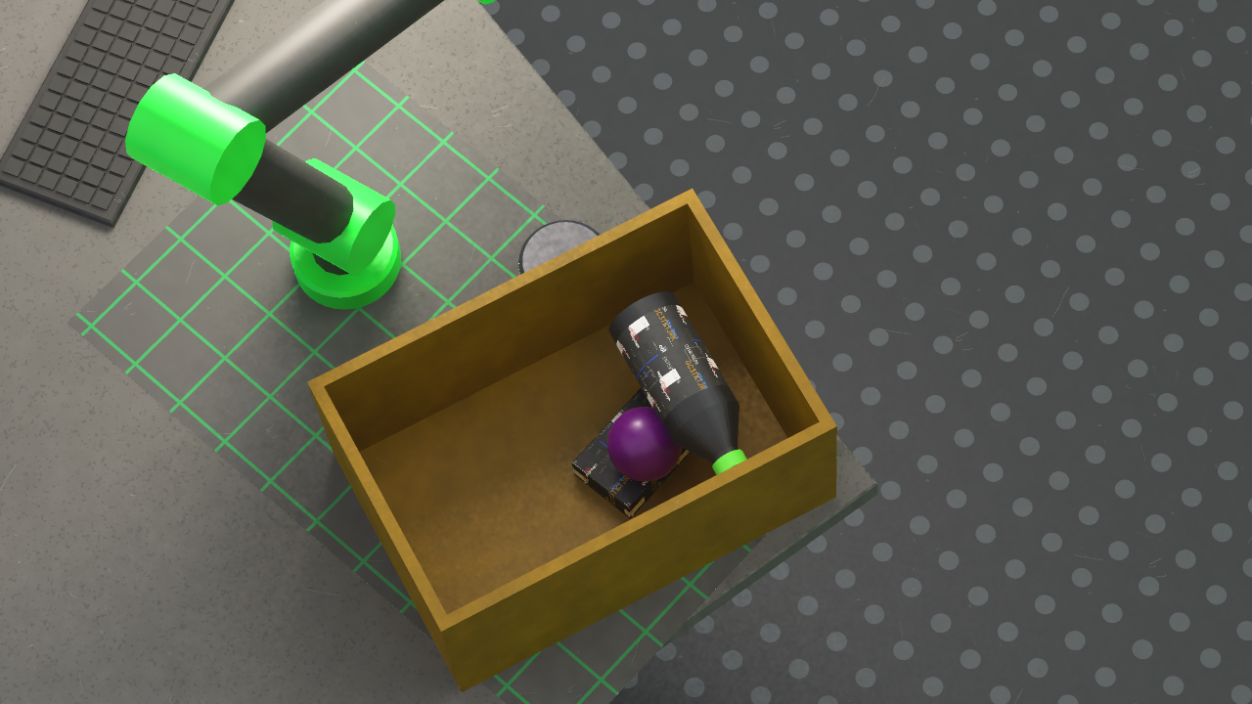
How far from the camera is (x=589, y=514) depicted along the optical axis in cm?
298.8

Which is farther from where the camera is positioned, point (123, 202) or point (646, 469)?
point (123, 202)

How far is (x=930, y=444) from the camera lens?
12.696 feet

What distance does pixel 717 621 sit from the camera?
3.798 m

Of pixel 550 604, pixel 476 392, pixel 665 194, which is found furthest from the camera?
pixel 665 194

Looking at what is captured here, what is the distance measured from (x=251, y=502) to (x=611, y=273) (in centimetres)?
39.1

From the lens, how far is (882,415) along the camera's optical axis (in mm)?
3888

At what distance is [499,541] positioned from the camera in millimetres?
2983

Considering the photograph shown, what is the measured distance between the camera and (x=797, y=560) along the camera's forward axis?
3.822 m

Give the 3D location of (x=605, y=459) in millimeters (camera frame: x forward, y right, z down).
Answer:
(2977, -18, 96)

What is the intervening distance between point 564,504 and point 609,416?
0.094 m

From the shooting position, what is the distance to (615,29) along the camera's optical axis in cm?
411.1

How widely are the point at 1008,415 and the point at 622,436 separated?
106.1 cm

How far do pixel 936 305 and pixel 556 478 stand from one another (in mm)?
1045

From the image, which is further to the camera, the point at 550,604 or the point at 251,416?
the point at 251,416

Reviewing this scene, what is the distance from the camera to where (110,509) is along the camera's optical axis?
301.9 centimetres

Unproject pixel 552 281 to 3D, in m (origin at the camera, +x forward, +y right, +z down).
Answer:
(2.918, -0.065, -0.062)
